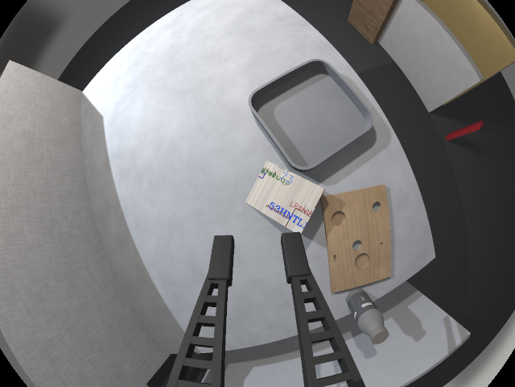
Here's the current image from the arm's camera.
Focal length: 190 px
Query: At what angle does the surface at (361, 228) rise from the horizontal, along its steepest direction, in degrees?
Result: 0°.
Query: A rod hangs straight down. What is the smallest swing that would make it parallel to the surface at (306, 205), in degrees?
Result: 72°.
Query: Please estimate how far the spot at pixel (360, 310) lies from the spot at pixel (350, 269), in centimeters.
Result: 8.4cm.
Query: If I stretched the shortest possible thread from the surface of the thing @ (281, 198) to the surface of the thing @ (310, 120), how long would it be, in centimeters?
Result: 0.8cm.
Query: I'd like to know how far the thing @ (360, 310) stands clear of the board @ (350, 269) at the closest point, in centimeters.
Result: 0.9cm.
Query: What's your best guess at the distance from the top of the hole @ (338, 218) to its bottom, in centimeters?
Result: 0.6cm.
